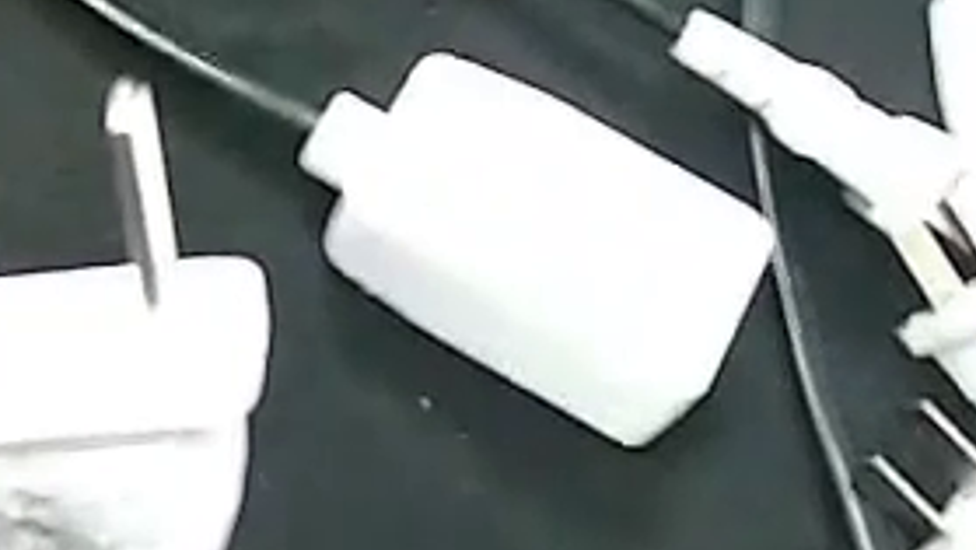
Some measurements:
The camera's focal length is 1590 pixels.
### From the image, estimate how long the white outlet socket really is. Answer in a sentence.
The span of the white outlet socket along its longest direction is 2.3 inches.

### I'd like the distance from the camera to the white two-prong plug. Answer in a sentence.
The estimated depth of the white two-prong plug from the camera is 4.0 inches.

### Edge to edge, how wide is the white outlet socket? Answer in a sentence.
Measured across, the white outlet socket comes to 1.3 inches.

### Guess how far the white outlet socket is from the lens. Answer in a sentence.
The distance between the camera and the white outlet socket comes out to 7.5 inches.

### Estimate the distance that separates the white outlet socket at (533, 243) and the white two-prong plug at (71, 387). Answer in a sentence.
The distance separating the white outlet socket and the white two-prong plug is roughly 4.0 inches.

